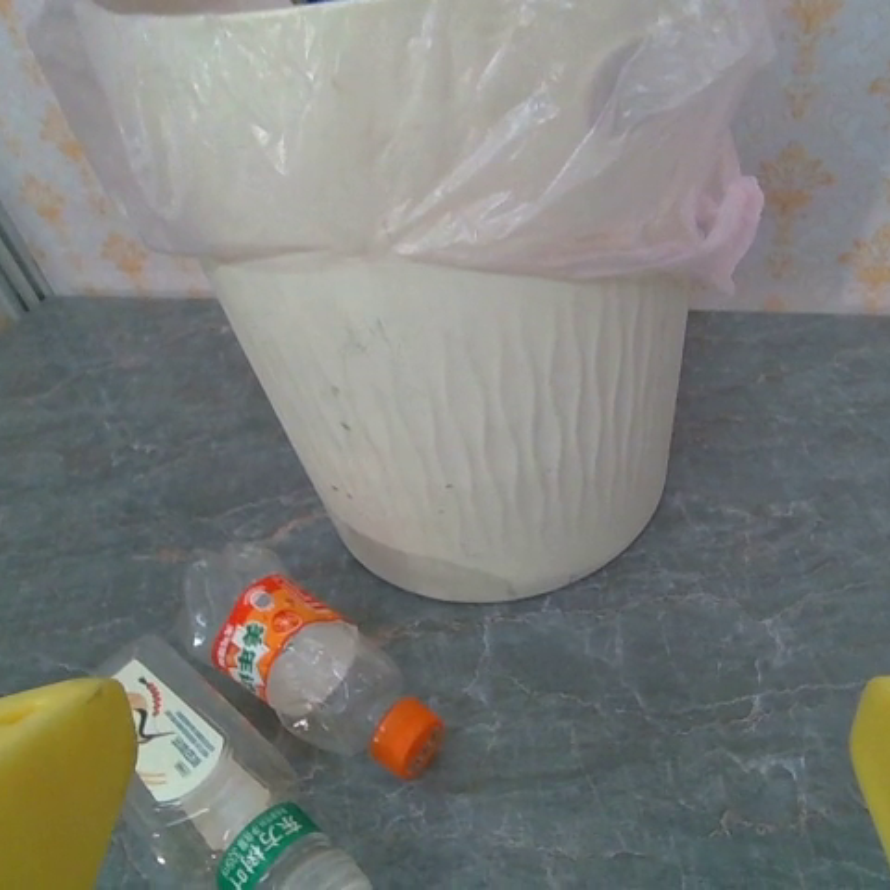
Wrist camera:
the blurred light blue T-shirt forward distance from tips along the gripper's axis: not visible
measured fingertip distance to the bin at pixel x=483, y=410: 198mm
